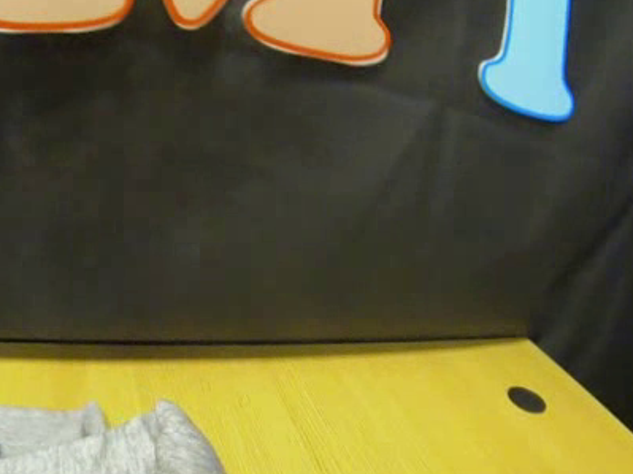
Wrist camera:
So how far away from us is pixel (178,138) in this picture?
It's about 37 cm away.
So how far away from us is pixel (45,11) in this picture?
It's about 29 cm away.
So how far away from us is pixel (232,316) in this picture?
It's about 46 cm away.
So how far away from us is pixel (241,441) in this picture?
It's about 37 cm away.
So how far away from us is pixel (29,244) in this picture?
It's about 36 cm away.
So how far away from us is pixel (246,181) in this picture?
It's about 41 cm away.
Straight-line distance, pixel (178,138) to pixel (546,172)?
It comes to 43 cm.
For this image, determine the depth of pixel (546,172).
Close to 56 cm.
